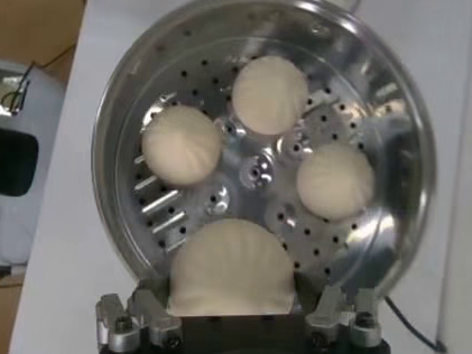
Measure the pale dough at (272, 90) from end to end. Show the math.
Actual size: about 7.2 cm
Edge pixels: (251, 128), (289, 62)
Apparent size = sqrt((289 - 251)^2 + (128 - 62)^2) = 76 px
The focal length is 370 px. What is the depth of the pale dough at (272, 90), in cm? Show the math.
Depth = focal length * actual size / apparent size = 370 * 7.2 / 76 = 35.1 cm
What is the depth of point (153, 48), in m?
0.323
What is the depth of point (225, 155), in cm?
38.6
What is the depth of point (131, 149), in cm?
37.3
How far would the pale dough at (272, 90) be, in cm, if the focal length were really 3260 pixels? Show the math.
Depth = focal length * actual size / apparent size = 3260 * 7.2 / 76 = 308.8 cm
